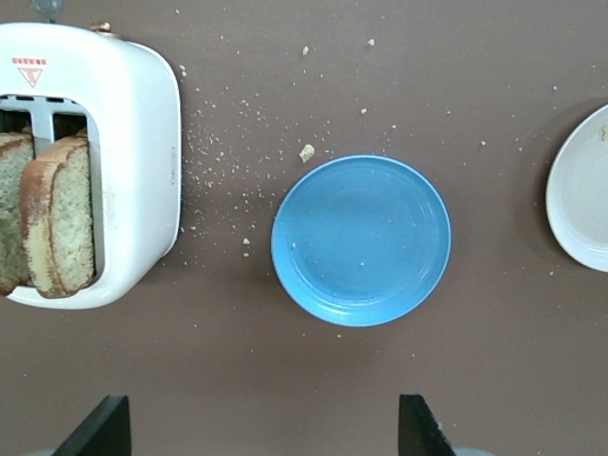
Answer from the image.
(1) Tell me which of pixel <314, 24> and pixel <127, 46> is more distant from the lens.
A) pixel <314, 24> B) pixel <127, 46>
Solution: A) pixel <314, 24>
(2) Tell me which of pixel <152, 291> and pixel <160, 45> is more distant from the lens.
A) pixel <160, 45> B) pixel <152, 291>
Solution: B) pixel <152, 291>
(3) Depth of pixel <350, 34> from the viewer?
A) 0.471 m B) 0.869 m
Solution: A) 0.471 m
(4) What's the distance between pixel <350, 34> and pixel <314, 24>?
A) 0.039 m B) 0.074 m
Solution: A) 0.039 m
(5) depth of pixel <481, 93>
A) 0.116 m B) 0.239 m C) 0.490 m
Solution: C) 0.490 m
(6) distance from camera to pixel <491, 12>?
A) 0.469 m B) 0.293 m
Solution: A) 0.469 m
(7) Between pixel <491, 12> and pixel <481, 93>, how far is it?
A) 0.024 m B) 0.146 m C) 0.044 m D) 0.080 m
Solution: D) 0.080 m
